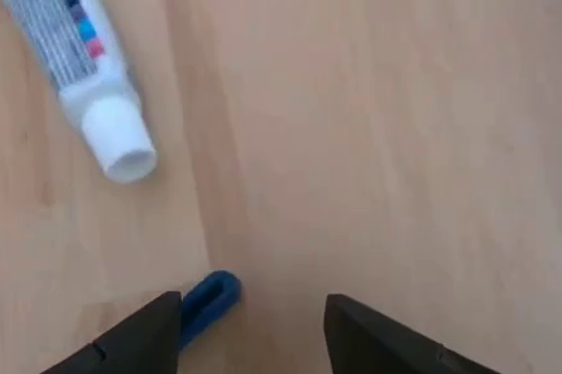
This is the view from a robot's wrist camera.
[request] Would the toothpaste tube located at column 81, row 78 remain out ahead of the end effector after it moves 60mm forward? True or false?
[reply] false
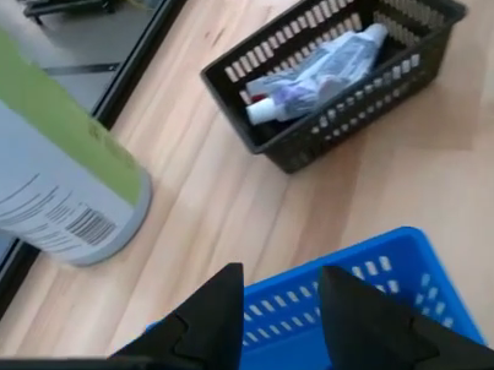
[request] Would the blue tray located at column 390, row 279 remain out ahead of the end effector after it moves 40mm forward? True or false?
[reply] true
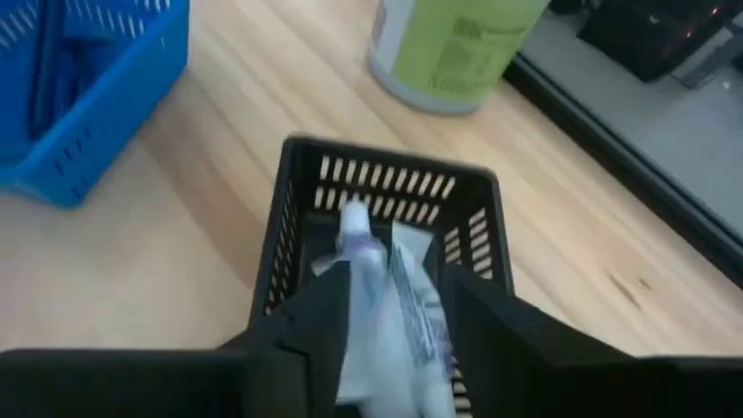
[request] Would the white tube located at column 383, row 289 remain out ahead of the end effector after it moves 31mm forward? True or false?
[reply] true
